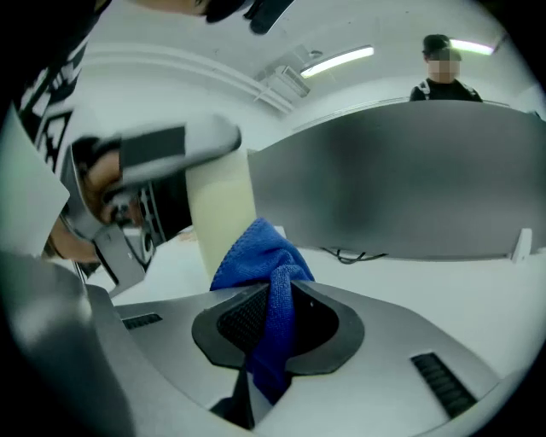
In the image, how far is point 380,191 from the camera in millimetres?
180

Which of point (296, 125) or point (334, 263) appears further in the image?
point (296, 125)

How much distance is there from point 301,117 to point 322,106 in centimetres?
48.6

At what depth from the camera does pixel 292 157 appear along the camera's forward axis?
10.33 inches

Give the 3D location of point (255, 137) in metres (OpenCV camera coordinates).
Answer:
(-0.415, -1.529, 2.195)

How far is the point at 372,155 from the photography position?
0.171m

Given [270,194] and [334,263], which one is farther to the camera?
[270,194]

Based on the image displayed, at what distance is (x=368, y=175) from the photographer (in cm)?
18.5

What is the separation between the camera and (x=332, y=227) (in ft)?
0.822

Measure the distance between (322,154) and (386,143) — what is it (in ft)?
0.378

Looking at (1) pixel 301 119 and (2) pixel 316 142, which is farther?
(1) pixel 301 119

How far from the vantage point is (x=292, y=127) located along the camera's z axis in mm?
2489

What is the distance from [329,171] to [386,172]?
0.327ft

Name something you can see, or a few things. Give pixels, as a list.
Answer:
- bunched cloth (264, 265)

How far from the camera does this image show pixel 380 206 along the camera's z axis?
0.606 ft

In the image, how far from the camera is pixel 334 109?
1.875 m

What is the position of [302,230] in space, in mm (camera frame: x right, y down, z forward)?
(59, 28, 297)

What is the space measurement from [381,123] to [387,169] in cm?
7.7
